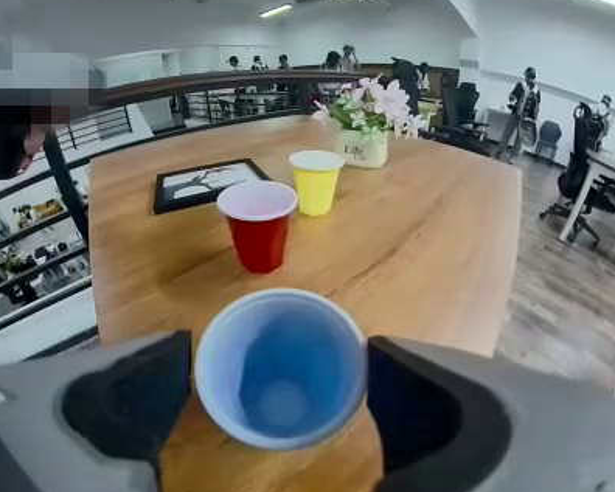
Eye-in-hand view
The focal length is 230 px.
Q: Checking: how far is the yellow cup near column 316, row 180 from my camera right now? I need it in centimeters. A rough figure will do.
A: 29 centimeters
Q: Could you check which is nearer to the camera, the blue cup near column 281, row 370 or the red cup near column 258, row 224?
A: the blue cup
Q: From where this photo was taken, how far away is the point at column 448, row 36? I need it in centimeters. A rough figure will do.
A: 343 centimeters
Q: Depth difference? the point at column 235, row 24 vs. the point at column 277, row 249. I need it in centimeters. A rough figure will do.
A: 392 centimeters
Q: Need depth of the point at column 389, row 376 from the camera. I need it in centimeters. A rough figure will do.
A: 7 centimeters
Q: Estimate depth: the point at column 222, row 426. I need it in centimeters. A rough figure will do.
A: 7 centimeters
